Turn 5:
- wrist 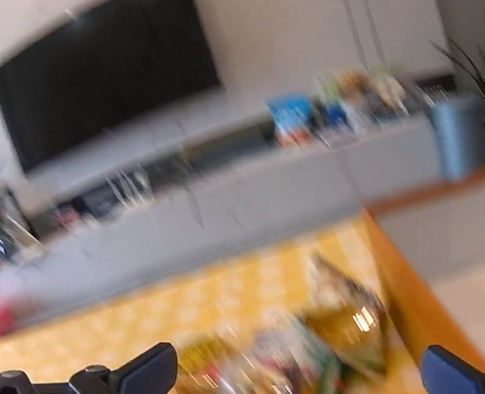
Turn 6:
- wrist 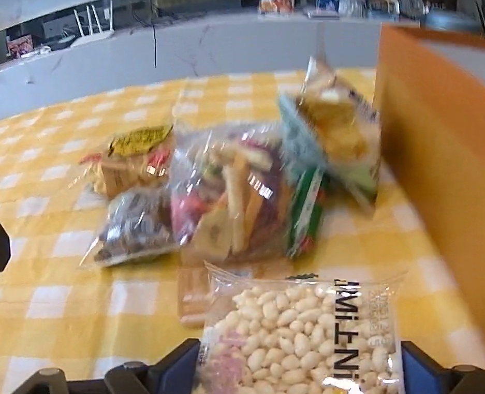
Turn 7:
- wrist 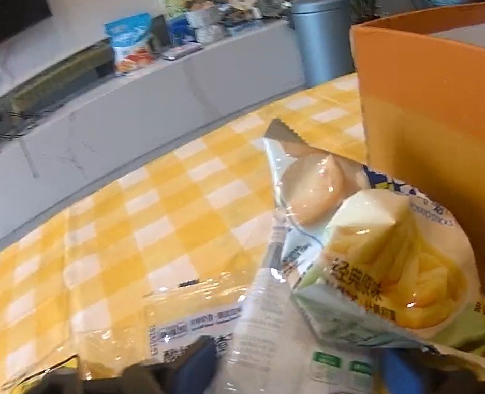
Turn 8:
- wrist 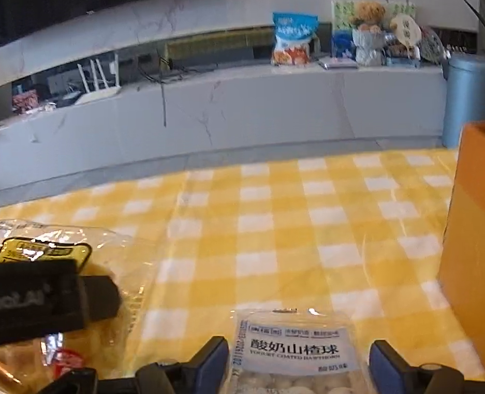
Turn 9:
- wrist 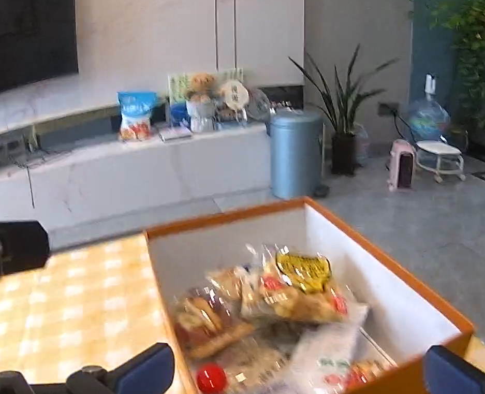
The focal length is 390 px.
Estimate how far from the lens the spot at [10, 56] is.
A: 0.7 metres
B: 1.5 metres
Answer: B
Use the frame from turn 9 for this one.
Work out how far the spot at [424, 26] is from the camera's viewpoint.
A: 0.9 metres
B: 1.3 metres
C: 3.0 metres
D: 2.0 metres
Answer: D
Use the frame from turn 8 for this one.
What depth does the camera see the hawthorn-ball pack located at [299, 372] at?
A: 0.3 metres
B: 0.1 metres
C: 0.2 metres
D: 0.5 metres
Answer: B
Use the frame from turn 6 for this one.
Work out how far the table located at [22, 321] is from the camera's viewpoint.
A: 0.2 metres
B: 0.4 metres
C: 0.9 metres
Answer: A
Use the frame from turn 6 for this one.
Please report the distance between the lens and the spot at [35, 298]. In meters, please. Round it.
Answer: 0.2 metres
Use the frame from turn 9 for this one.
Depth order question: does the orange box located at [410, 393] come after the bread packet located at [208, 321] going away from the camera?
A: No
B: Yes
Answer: A
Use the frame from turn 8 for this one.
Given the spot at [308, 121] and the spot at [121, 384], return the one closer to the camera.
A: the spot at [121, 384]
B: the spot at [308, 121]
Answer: A
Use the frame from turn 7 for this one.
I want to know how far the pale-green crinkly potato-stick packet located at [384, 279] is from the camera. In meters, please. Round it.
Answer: 0.1 metres
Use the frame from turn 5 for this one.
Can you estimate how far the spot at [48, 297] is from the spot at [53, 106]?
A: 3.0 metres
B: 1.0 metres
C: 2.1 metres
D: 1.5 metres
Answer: B
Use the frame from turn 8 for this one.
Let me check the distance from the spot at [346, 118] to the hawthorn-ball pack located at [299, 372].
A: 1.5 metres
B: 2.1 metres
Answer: A
